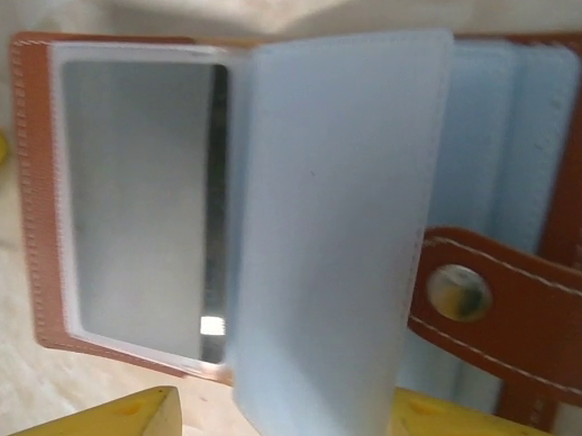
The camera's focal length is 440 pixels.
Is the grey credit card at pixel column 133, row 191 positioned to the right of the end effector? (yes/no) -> no
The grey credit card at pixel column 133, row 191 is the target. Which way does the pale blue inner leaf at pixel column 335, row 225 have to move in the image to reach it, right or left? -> left
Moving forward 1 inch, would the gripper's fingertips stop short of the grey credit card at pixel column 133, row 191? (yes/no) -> yes
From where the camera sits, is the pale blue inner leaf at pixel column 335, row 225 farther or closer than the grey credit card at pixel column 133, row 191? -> closer
